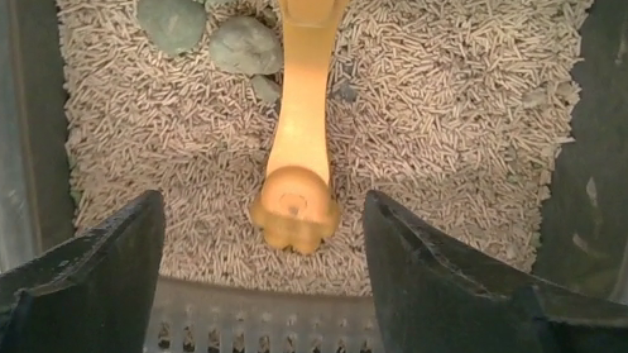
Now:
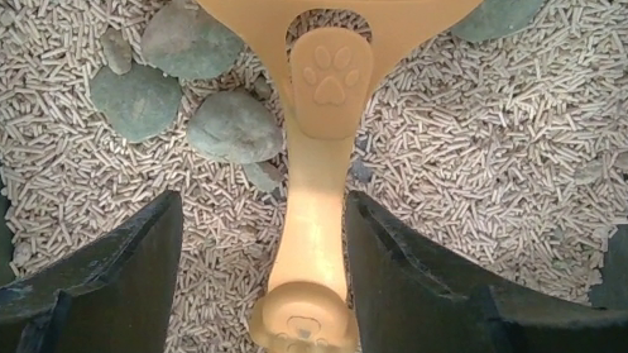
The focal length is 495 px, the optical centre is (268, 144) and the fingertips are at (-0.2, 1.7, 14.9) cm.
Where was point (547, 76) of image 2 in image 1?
[497, 14]
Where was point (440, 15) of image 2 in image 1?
out of view
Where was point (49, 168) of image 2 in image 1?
[101, 70]
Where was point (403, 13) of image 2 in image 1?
out of view
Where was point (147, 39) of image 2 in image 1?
out of view
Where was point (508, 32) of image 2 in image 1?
out of view
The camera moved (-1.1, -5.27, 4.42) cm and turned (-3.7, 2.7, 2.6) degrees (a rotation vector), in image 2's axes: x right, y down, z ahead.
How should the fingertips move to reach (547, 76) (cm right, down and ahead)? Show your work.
Same point in image 1: (497, 14)
Lens distortion: small
Without the rotation = (497, 14) rotated by (3.7, -2.7, -2.6) degrees = (467, -28)
Shift in y = -28 − 76 = -104 px
Pixels from centre = -28 − 144 = -172 px
Depth = (focal length × move down − pixels from centre × move ahead) ÷ shift = (495 × (-5.27) − (-172) × 4.42) ÷ (-104) = (-2608.65 − (-760.24)) ÷ (-104) = -1848.41 ÷ (-104) = 17.8 cm
Right of the camera ≈ 10.2 cm
Down from the camera ≈ -2.5 cm
Offset = (right, down, depth) − fingertips = (10.2, -2.5, 17.8) − (-0.2, 1.7, 14.9) = (10.4, -4.2, 2.9) cm
Is that point where the fingertips would close? no
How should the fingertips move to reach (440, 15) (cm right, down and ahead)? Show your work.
Same point in image 1: out of view, so can't triangulate
Depth by eye ≈ 13.0 cm
Right of the camera = (x − centre x) × depth ÷ focal length = (440 − 268) × 13.0 ÷ 495 = 4.5 cm
Down from the camera = (y − centre y) × depth ÷ focal length = (15 − 144) × 13.0 ÷ 495 = -3.4 cm
Offset = (right, down, depth) − fingertips = (4.5, -3.4, 13.0) − (-0.2, 1.7, 14.9) = (4.7, -5.1, -1.9) cm
Is that point where the fingertips would close? no
